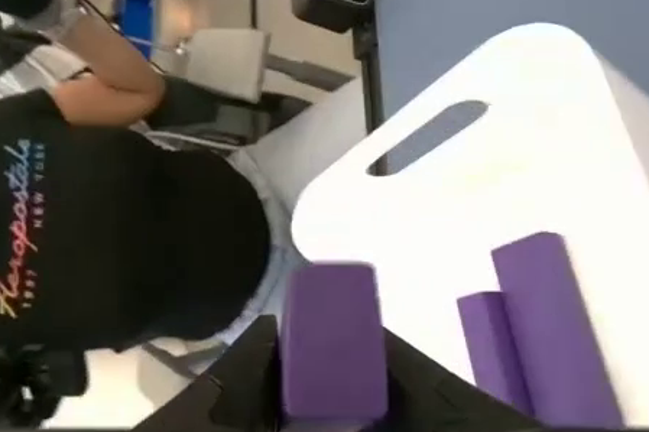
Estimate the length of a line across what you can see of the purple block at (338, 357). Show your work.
Real span ≈ 1.7 cm
Edges: (279, 357), (385, 357)
Apparent span = 385 - 279 = 106 px
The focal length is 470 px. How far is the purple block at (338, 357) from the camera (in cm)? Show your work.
Distance = focal length × real span / apparent span = 470 × 1.7 / 106 = 7.5 cm
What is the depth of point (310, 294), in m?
0.080
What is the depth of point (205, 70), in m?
0.759
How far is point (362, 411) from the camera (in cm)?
7.1
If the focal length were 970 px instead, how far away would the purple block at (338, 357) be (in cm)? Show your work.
Distance = focal length × real span / apparent span = 970 × 1.7 / 106 = 15.6 cm
